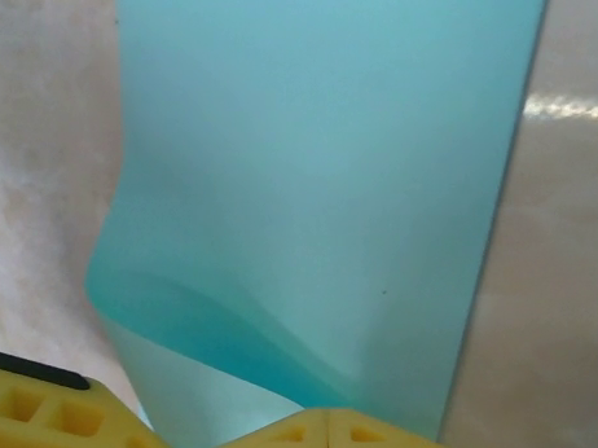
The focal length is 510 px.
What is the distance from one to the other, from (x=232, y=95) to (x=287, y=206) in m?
0.025

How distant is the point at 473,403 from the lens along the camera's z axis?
8.2 cm

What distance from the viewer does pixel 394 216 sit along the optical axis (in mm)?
84

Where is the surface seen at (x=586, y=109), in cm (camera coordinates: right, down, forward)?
(3.6, -1.5, 6.2)

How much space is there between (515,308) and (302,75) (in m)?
0.052

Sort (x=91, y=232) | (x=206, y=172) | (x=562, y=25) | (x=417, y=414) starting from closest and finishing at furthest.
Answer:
1. (x=562, y=25)
2. (x=417, y=414)
3. (x=206, y=172)
4. (x=91, y=232)

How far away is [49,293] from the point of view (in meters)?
0.180

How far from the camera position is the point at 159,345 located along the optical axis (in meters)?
0.140

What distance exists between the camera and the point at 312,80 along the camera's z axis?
89 mm

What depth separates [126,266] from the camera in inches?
5.61

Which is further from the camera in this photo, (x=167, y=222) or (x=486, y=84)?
(x=167, y=222)

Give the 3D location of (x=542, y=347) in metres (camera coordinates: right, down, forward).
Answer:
(0.036, 0.018, 0.072)

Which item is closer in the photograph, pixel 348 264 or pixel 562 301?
pixel 562 301

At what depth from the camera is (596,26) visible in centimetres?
6.0

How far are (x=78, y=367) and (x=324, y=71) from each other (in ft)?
0.474

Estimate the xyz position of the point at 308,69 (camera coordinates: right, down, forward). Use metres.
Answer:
(0.002, -0.027, 0.088)

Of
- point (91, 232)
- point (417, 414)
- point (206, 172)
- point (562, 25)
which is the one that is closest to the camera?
point (562, 25)

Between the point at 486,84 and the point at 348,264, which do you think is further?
the point at 348,264

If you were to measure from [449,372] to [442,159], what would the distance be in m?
0.035

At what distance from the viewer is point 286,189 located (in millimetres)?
98

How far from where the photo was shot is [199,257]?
120 mm

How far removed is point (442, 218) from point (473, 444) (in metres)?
0.039
